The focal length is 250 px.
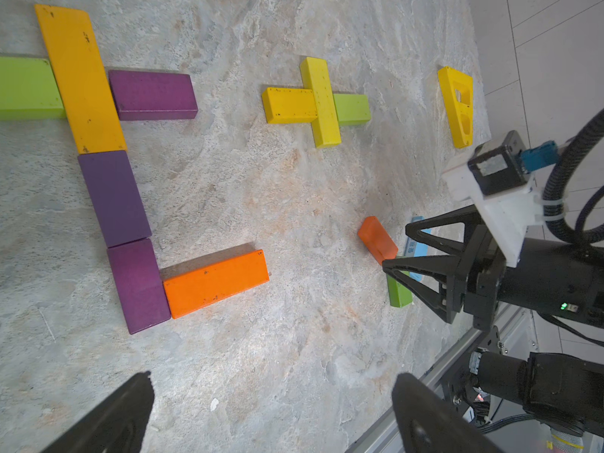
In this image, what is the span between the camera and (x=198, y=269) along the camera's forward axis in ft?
0.624

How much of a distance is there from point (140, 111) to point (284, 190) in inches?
5.44

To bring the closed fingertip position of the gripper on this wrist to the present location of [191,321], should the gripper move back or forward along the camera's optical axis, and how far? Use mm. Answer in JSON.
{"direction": "forward", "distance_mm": 103}

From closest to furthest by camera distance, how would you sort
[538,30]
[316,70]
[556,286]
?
1. [556,286]
2. [316,70]
3. [538,30]

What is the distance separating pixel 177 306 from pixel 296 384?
146mm

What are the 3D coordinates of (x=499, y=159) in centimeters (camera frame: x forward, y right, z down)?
(19.2, 13.3, -4.2)

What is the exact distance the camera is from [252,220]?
23.7 centimetres

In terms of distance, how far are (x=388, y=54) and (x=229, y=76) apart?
0.271 m

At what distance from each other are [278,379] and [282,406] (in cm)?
2.4

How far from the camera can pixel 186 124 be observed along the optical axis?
207 millimetres

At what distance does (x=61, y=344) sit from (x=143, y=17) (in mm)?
235

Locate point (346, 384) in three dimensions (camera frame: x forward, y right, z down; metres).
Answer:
(0.291, 0.049, 0.171)

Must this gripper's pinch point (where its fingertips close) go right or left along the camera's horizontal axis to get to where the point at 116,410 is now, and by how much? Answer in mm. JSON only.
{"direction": "left", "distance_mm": 43}

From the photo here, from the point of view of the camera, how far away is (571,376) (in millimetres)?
373

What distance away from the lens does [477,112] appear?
58.7 cm

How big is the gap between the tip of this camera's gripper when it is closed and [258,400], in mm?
165

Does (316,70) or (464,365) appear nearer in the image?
(316,70)

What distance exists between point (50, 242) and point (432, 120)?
520mm

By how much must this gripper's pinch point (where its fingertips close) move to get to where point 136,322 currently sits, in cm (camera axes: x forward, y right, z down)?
(6.9, -10.4, 0.8)

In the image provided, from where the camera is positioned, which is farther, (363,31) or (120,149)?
(363,31)

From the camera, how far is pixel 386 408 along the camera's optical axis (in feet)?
1.080

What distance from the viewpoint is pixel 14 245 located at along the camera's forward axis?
0.445 feet

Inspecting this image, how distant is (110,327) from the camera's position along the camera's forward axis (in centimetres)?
16.1

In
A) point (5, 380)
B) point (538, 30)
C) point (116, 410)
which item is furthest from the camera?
point (538, 30)

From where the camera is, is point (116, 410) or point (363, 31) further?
point (363, 31)

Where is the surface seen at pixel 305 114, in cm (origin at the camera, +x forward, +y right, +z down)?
(27.1, 0.1, -10.8)

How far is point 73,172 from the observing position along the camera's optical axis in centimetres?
15.7
